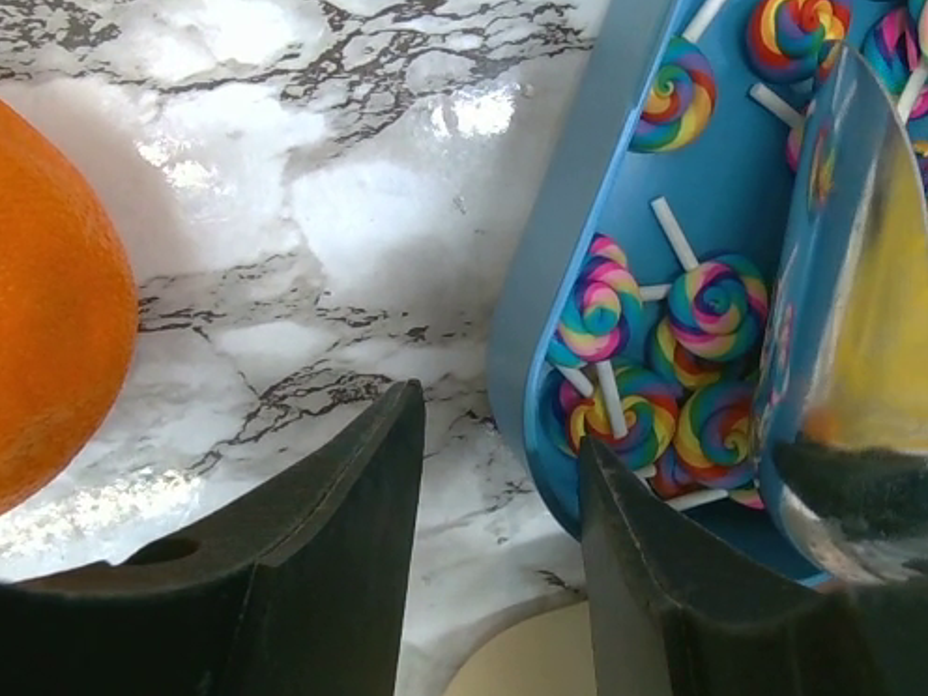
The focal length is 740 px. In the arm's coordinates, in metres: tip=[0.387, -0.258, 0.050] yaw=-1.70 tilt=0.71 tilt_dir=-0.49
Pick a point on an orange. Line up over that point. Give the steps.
Orange: at (27, 279)
Where the gripper would land: (461, 413)
Offset right in the image ≈ -0.070 m
Offset up in the image ≈ 0.040 m
Image right, in the arm's axes = (cos(yaw), sin(yaw)) = (cos(-1.70), sin(-1.70)) = (-0.129, -0.992)
Image up, in the arm's axes = (-sin(yaw), cos(yaw)) = (0.992, -0.129)
Move = offset right × image right + offset up × image up = -0.070 × (-0.129, -0.992) + 0.040 × (0.992, -0.129) = (0.049, 0.064) m
Goal = tip + move = (0.387, -0.258) + (0.049, 0.064) = (0.436, -0.194) m
Distance to move = √(0.049² + 0.064²) = 0.081 m
Lined up already (within 0.02 m)? 0.081 ≥ 0.02, so no
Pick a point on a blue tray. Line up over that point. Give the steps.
Blue tray: at (726, 184)
Where the gripper would land: (461, 413)
Offset right in the image ≈ 0.064 m
Offset up in the image ≈ 0.055 m
Image right, in the arm's axes = (cos(yaw), sin(yaw)) = (cos(-1.70), sin(-1.70)) = (-0.129, -0.992)
Image up, in the arm's axes = (-sin(yaw), cos(yaw)) = (0.992, -0.129)
Move = offset right × image right + offset up × image up = 0.064 × (-0.129, -0.992) + 0.055 × (0.992, -0.129) = (0.046, -0.071) m
Goal = tip + move = (0.387, -0.258) + (0.046, -0.071) = (0.433, -0.329) m
Distance to move = √(0.046² + (-0.071)²) = 0.085 m
Lined up already (within 0.02 m)? 0.085 ≥ 0.02, so no
